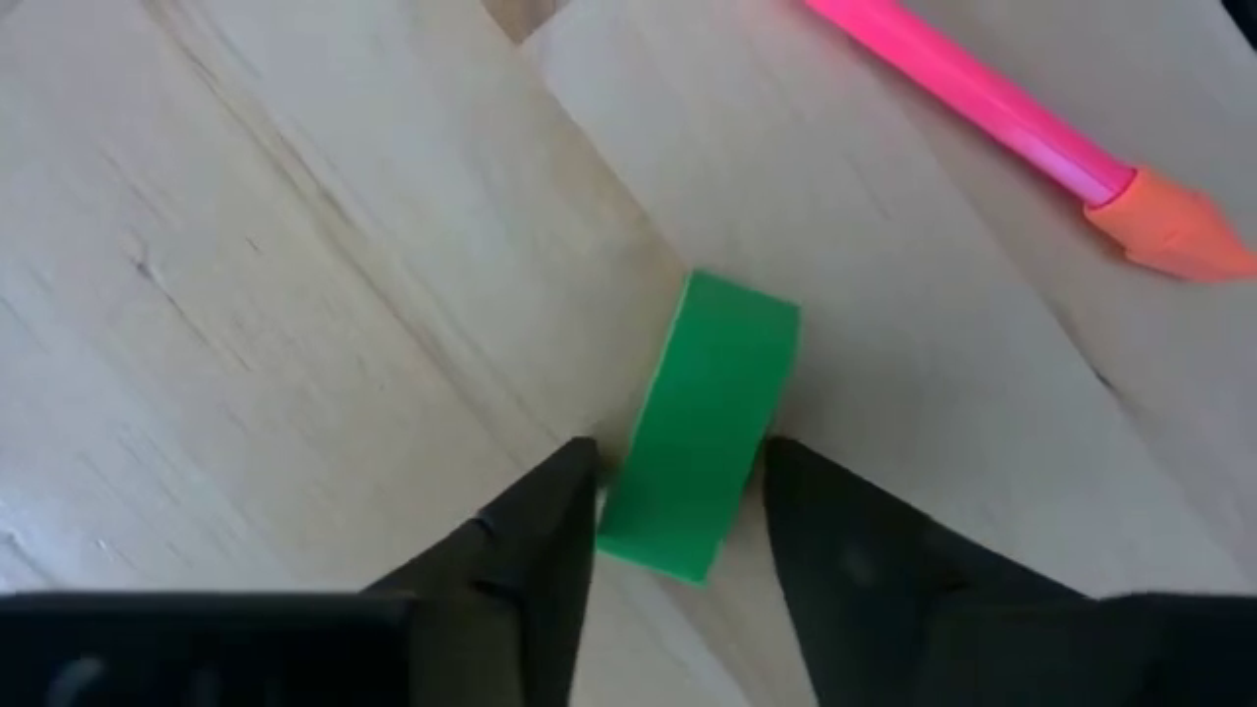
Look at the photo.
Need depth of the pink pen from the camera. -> 3.3 inches or so.
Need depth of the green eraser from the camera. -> 3.4 inches or so.
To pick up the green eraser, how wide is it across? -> About 0.7 inches.
